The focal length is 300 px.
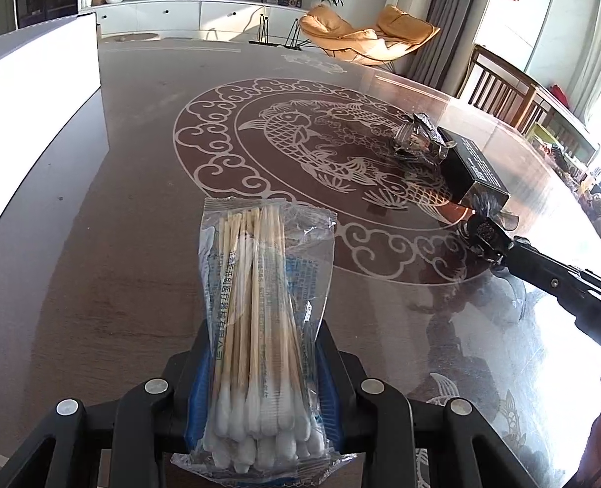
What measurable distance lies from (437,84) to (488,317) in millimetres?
2813

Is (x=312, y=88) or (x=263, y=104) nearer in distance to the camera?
(x=263, y=104)

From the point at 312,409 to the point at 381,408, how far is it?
0.03m

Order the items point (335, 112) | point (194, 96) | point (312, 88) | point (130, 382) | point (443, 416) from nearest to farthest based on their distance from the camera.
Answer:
point (443, 416) < point (130, 382) < point (194, 96) < point (335, 112) < point (312, 88)

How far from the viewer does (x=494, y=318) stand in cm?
18.8

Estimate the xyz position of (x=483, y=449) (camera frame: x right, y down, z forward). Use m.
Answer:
(0.048, 0.050, 0.053)

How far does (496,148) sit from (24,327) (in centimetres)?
65.4

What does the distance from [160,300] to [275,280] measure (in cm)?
6.1

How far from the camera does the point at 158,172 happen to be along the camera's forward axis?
0.20 m

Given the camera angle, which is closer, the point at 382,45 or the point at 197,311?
the point at 197,311

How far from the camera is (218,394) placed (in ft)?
0.30

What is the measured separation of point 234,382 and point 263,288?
0.04m

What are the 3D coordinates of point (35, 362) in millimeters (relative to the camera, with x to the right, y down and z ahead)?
(-124, 57, 95)

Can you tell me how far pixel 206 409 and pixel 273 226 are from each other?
9.2 centimetres

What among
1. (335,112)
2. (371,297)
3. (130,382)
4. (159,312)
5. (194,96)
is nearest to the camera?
(130,382)

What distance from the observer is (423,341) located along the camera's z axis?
161 mm

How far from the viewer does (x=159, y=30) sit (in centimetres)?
205.3

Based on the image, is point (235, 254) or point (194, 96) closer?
point (235, 254)

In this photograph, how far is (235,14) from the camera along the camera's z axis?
6.878 ft

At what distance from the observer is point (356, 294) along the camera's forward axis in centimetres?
17.1

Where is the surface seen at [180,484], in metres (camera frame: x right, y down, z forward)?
(-0.045, 0.098, 0.088)

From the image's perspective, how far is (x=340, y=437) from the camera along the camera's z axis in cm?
6.4

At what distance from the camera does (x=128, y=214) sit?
16.6 centimetres
